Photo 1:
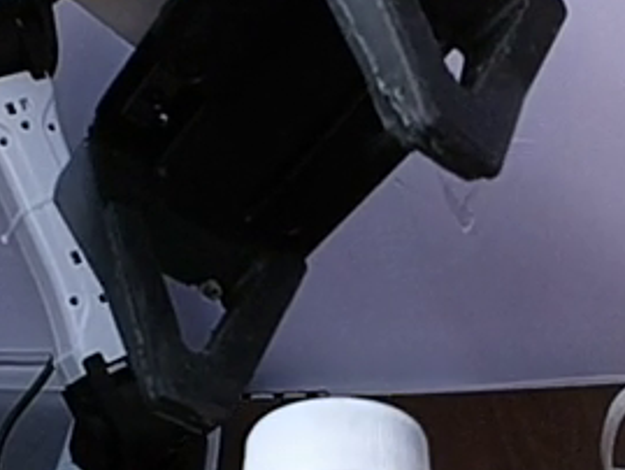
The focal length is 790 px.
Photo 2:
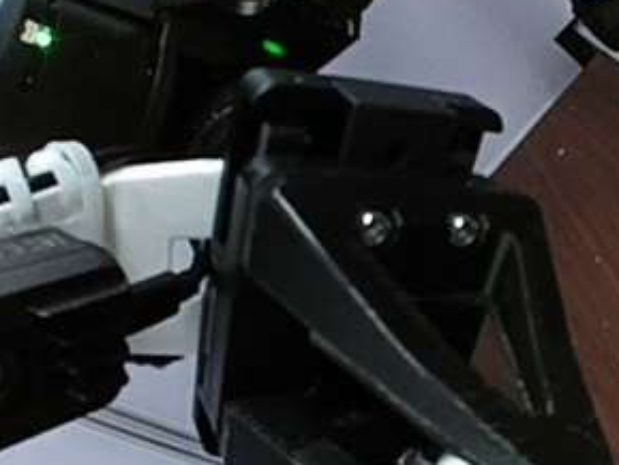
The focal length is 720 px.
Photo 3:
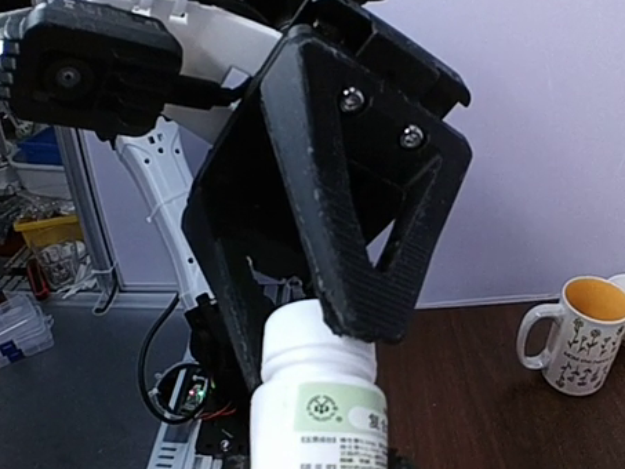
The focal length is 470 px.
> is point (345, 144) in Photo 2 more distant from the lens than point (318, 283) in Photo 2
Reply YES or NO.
YES.
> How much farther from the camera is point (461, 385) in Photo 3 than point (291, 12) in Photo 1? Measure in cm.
35 cm.
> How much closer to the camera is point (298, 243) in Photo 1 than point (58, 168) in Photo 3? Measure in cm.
57 cm.
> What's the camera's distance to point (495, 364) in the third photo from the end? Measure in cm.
73 cm.
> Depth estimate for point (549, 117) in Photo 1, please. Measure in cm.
64 cm.
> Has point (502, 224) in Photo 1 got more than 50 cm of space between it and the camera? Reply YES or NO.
YES.
